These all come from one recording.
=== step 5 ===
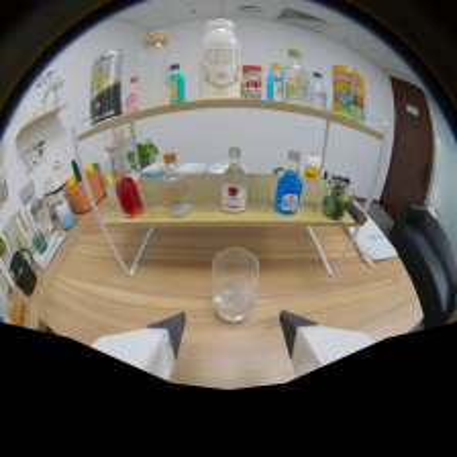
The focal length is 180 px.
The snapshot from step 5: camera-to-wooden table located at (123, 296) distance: 0.321 metres
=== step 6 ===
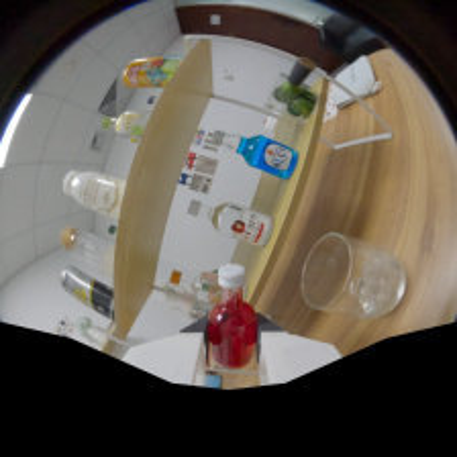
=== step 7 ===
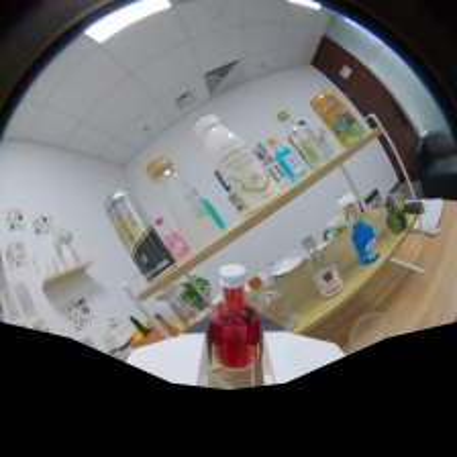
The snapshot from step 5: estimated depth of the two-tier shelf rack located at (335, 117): 0.159 metres
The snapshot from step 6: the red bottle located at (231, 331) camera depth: 0.096 metres
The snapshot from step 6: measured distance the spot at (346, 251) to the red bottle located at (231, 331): 0.128 metres
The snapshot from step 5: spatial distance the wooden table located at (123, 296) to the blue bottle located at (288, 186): 0.389 metres
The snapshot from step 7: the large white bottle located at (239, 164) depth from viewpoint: 0.205 metres
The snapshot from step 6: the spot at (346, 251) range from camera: 0.144 metres
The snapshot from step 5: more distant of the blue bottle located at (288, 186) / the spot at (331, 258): the spot at (331, 258)
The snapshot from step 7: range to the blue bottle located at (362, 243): 0.208 metres
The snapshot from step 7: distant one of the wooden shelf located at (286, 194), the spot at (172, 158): the spot at (172, 158)
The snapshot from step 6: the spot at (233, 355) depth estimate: 0.097 metres
